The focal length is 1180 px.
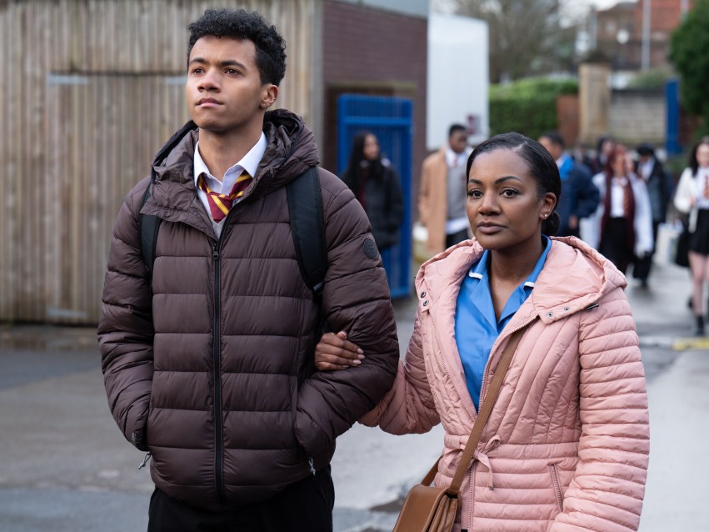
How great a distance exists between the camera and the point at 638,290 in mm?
14853

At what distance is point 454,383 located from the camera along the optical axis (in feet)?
9.74

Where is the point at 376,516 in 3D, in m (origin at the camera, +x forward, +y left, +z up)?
(5.70, -0.10, -1.21)

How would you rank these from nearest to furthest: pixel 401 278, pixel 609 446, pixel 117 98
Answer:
pixel 609 446
pixel 117 98
pixel 401 278

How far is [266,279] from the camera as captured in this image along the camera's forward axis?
304 centimetres

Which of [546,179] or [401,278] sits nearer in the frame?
[546,179]

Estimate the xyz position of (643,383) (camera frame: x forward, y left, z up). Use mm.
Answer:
(2824, -693, -281)

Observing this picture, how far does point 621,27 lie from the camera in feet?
244

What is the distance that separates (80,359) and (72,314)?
5.34 ft

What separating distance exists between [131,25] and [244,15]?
814 centimetres

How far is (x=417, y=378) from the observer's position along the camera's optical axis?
3289 mm

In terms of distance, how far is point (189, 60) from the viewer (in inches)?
123

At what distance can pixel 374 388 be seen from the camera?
10.3ft

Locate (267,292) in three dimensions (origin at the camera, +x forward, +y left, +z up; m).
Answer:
(3.04, 0.23, -0.07)

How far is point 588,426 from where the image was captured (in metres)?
2.83

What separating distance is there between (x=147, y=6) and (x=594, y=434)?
885 cm

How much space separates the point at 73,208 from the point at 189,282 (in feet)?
27.7

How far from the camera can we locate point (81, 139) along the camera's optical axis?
1108cm

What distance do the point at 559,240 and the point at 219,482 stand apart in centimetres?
110

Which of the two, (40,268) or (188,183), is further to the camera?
(40,268)

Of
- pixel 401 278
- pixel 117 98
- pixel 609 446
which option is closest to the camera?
pixel 609 446

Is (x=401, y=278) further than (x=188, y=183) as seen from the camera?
Yes

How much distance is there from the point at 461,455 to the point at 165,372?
31.7 inches
